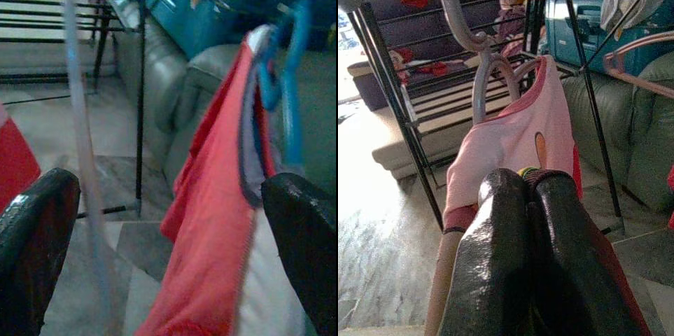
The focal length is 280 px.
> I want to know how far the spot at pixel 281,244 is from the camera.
Its depth is about 9.1 cm.
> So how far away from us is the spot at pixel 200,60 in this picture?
66.5 cm, roughly.
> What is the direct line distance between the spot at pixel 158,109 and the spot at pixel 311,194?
About 76.4 cm, straight-line.
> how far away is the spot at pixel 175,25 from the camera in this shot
The camera is 85.0 cm from the spot at pixel 175,25.
